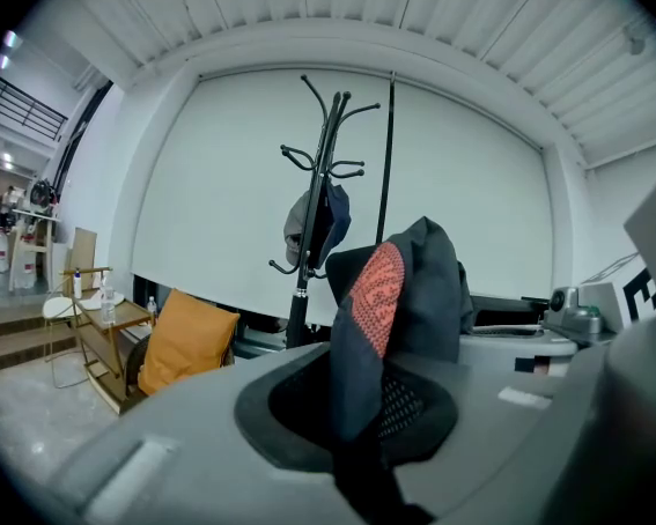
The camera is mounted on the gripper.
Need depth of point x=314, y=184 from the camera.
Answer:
around 20.5 inches
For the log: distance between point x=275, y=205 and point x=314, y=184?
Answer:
around 18.7 inches
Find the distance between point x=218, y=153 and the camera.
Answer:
around 37.5 inches
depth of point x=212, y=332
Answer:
around 25.5 inches
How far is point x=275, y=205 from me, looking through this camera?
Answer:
around 36.3 inches
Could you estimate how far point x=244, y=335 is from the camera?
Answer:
around 48.4 inches
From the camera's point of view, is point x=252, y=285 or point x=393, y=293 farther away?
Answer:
point x=252, y=285
